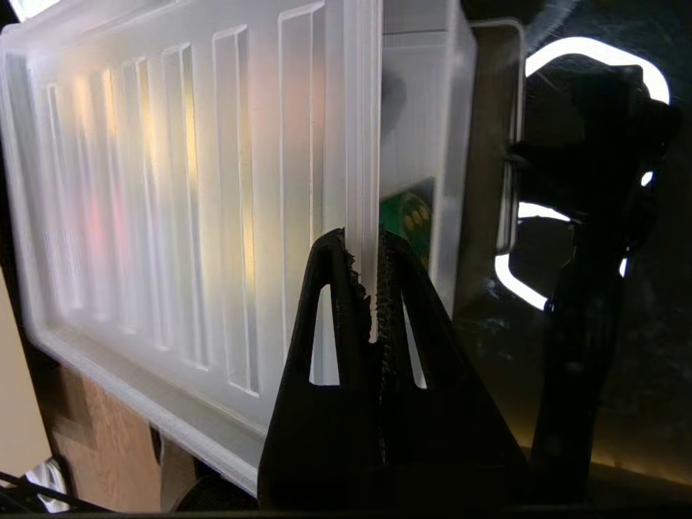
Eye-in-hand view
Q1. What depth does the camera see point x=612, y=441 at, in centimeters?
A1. 25.2 cm.

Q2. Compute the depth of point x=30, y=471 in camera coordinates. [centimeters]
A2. 116.5 cm.

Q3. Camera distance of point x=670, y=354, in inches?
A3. 9.0 in.

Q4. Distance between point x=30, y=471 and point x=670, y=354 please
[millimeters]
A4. 1458 mm.

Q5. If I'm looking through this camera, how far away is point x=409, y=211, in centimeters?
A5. 24.0 cm.

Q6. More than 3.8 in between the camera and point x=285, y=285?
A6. Yes.

